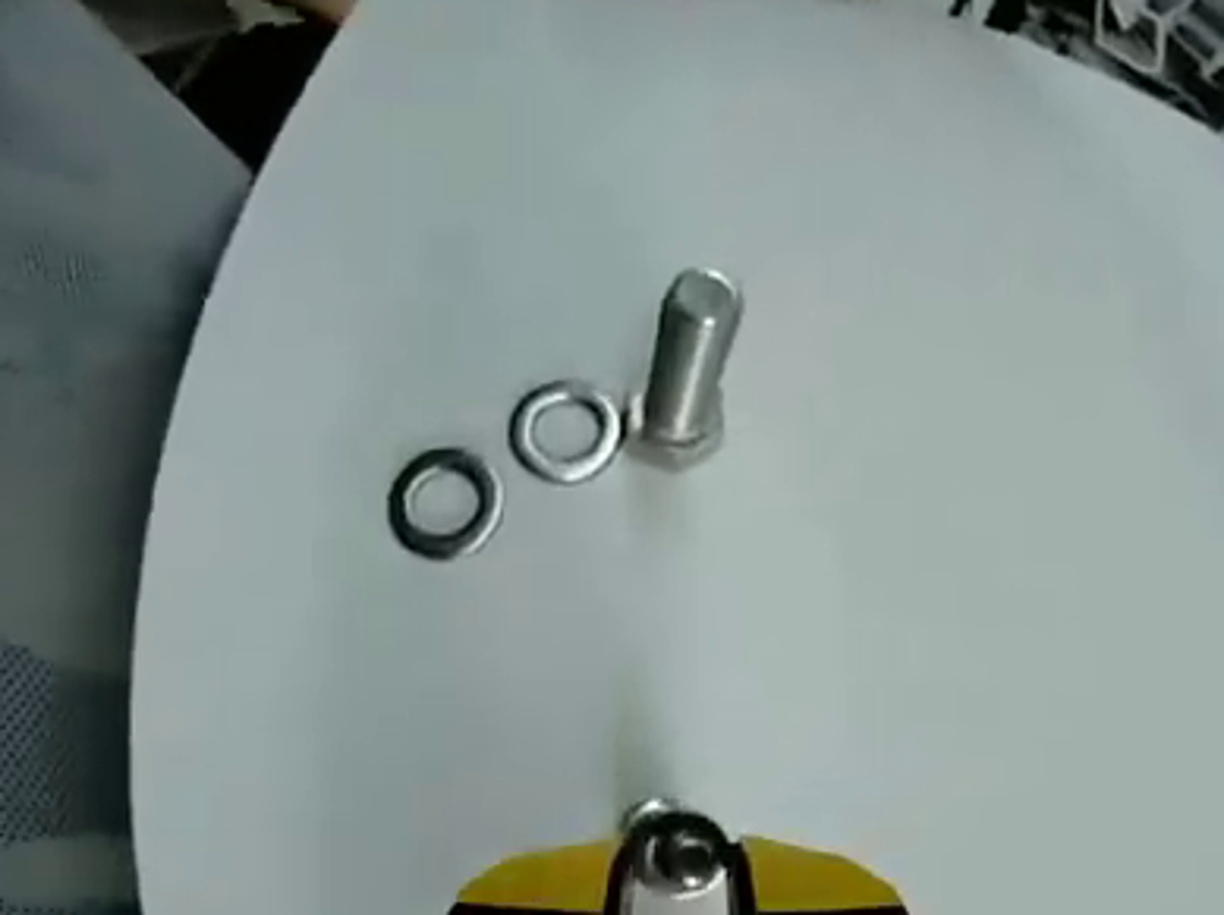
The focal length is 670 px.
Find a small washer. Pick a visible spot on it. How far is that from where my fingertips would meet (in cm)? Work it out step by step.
Where the fingertips would meet: at (712, 819), depth ≈ 12.8 cm
Small washer: at (561, 394), depth ≈ 21.0 cm
Ahead = object depth − fingertip depth = 21.0 − 12.8 = 8.2 cm
Right of the fingertips ≈ -4.2 cm
Down from the fingertips ≈ -10.5 cm
Distance = √(ahead² + right² + down²) = √(8.2² + (-4.2)² + (-10.5)²) = 14.0 cm
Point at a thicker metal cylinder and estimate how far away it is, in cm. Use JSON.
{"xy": [681, 410], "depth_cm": 18.4}
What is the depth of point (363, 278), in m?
0.223
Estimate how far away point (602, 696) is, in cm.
18.1
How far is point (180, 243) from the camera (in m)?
0.220
